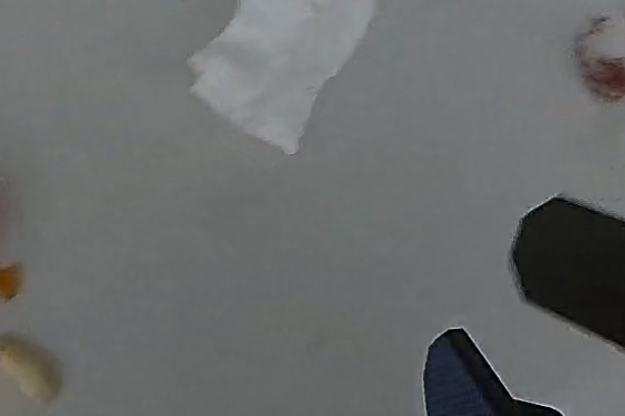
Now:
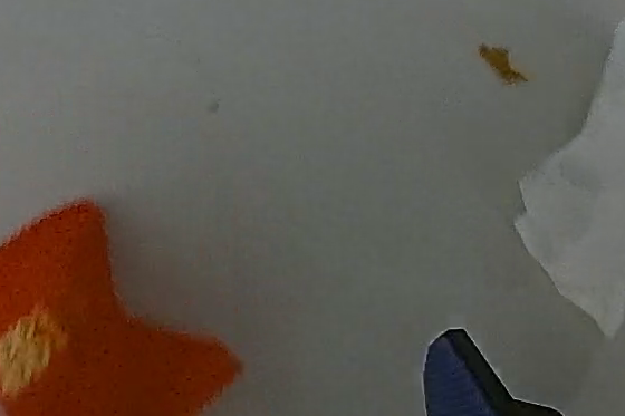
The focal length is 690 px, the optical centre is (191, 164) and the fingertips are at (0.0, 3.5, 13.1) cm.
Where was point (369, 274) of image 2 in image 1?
[92, 143]
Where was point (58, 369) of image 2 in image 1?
out of view
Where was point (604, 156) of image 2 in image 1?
[265, 31]
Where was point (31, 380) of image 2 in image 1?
out of view
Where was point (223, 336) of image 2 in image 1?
out of view
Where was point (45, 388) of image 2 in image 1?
out of view
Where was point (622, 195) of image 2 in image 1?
[289, 56]
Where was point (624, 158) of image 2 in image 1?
[286, 29]
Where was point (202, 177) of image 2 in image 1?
out of view
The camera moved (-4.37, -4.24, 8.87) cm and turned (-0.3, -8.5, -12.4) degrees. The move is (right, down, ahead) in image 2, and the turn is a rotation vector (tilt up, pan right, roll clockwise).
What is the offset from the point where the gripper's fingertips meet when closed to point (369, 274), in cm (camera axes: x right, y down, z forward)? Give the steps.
In image 1: (92, 143)
Lens distortion: small
Corrected for the turn = (92, 143) rotated by (0.3, 8.5, 12.4) degrees = (201, 130)
Parallax in x = 201 - 369 = -168 px
Pixels from centre = 201 - 191 = 10 px
Depth = (focal length × move right - pixels from centre × move ahead) / parallax = (690 × (-4.37) - 10 × 8.87) / (-168) = (-3015.3 - 88.7) / (-168) = -3104 / (-168) = 18.5 cm
Right of the camera ≈ 4.9 cm
Down from the camera ≈ 3.1 cm
From the fingertips = (right, down, depth) - fingertips = (4.9, 3.1, 18.5) - (0.0, 3.5, 13.1) = (4.9, -0.4, 5.4) cm
Between the fingers? no
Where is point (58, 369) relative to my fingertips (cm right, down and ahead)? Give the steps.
In image 1: out of view, so can't triangulate
Depth ≈ 13.1 cm
Right of the camera ≈ -2.6 cm
Down from the camera ≈ 4.1 cm
From the fingertips = (right, down, depth) - fingertips = (-2.6, 4.1, 13.1) - (0.0, 3.5, 13.1) = (-2.6, 0.6, 0.0) cm
Between the fingers? maybe
